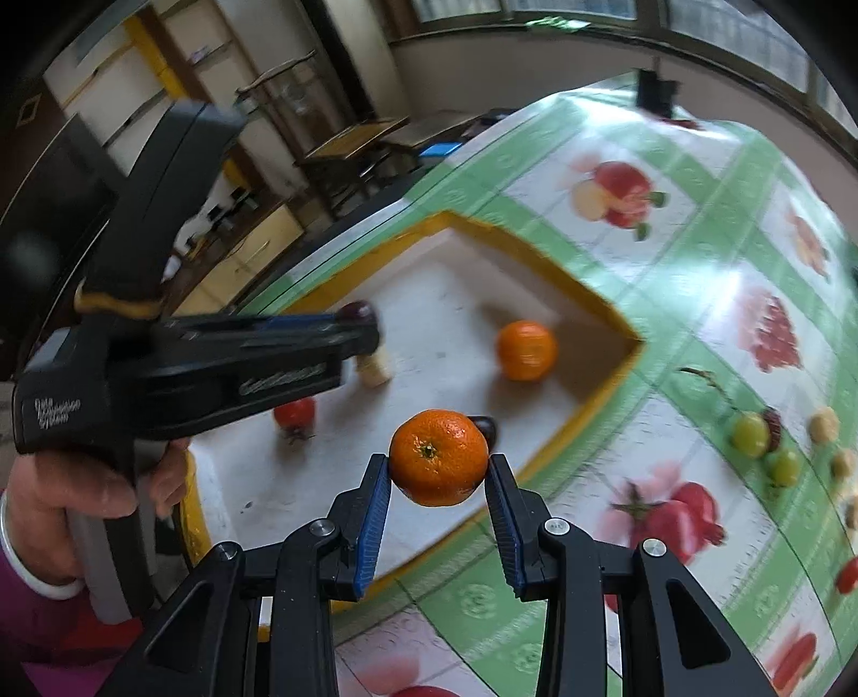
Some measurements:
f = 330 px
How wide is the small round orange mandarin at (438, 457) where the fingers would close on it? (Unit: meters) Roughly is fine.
0.03
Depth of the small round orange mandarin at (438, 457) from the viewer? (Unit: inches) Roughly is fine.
4
